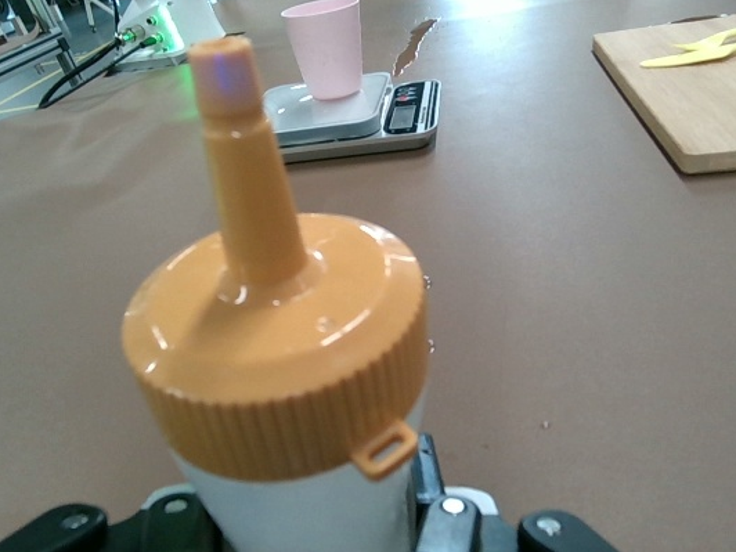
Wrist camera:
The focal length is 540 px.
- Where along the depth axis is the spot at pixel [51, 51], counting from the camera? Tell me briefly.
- Roughly 175.6 centimeters.
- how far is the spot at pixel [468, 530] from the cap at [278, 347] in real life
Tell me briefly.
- Close to 5.9 centimeters.
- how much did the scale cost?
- Can't tell the scale's price from a photo.
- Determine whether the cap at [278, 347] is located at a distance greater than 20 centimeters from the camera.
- no
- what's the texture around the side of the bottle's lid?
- vertical ridges
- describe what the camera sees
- A gripper holds a squeeze bottle with an orange nozzle top over a brown table, with a pink cup on a digital scale and yellow plastic cutlery on a wooden board behind it.
